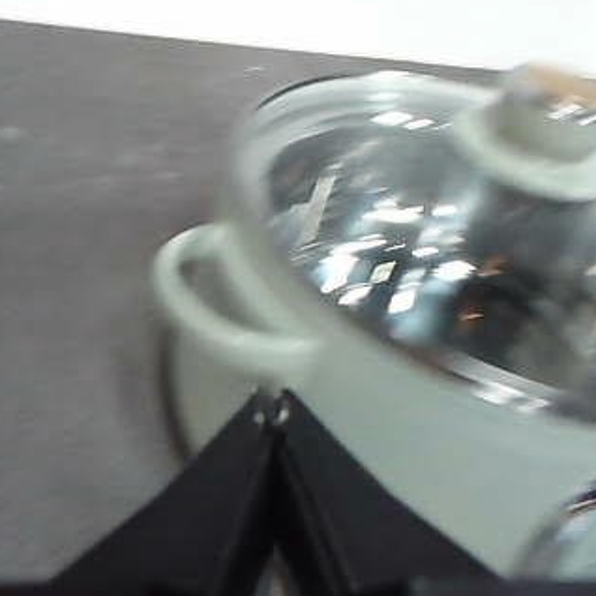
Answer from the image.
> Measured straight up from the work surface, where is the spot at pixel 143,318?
The spot at pixel 143,318 is 0 mm above the work surface.
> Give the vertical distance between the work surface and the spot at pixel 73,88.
Relative to the work surface, the height of the spot at pixel 73,88 is 0 mm.
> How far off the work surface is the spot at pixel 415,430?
Measured up from the work surface, the spot at pixel 415,430 is at 110 mm.
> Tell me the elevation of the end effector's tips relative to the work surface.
The fingertips are 201 mm off the work surface.
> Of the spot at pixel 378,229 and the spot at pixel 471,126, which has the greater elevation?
The one that's higher is the spot at pixel 471,126.
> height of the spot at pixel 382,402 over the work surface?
The spot at pixel 382,402 is 114 mm above the work surface.
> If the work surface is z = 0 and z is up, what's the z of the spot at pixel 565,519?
Measured up from the work surface, the spot at pixel 565,519 is at 95 mm.
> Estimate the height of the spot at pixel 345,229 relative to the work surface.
Relative to the work surface, the height of the spot at pixel 345,229 is 76 mm.
